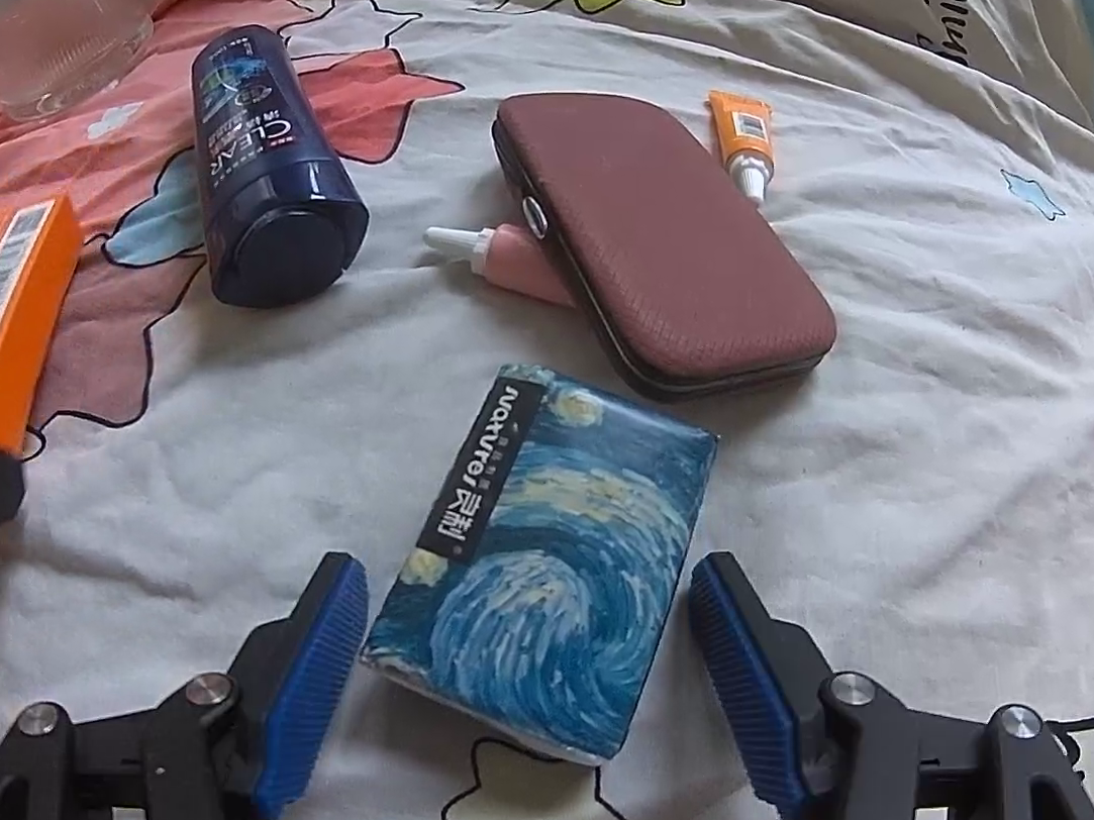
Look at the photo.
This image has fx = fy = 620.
Q1. What's the depth to the blue bottle?
[A] 22 cm [B] 8 cm [C] 13 cm
A1. [C]

Q2. Tell me the width of the Starry Night tissue pack in the real world.
[A] 2 cm [B] 4 cm
A2. [B]

Q3. Estimate depth: the orange glue tube near (740, 118).
[A] 9 cm [B] 18 cm
A3. [B]

